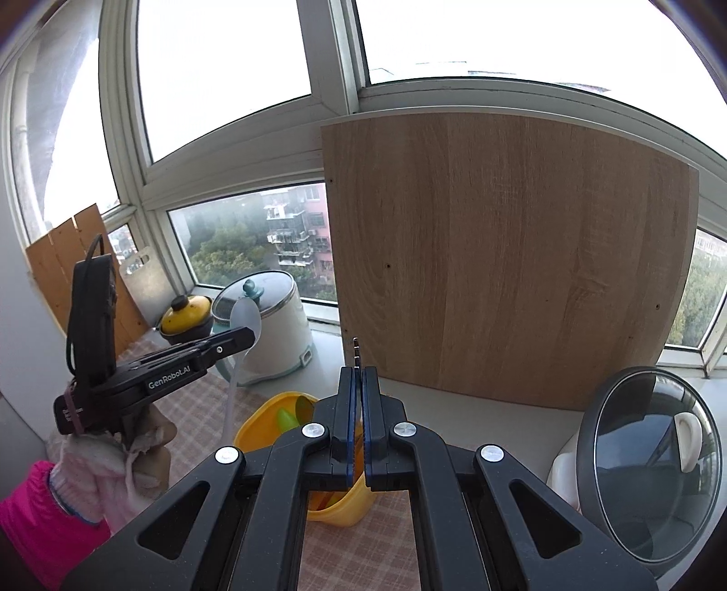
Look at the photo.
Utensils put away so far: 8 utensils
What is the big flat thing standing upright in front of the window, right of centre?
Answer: It is a wooden board.
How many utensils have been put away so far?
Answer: 8 utensils
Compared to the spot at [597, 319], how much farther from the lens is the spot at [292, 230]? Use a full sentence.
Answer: How much farther the spot at [292, 230] is than the spot at [597, 319] from the camera: 30.2 cm.
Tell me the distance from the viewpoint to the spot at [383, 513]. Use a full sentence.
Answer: The z-distance from the camera to the spot at [383, 513] is 28.2 cm.
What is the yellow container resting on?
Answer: A checked surface
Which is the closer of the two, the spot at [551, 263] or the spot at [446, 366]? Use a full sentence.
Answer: Looking at the spot at [551, 263] and the spot at [446, 366], the camera sits closer to the spot at [551, 263].
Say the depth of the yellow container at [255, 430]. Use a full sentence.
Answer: The camera is separated from the yellow container at [255, 430] by 27.6 cm.
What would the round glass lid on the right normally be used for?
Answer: It is used to cover a pot or pan while cooking.
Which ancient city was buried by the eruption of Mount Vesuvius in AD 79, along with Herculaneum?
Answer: Pompeii
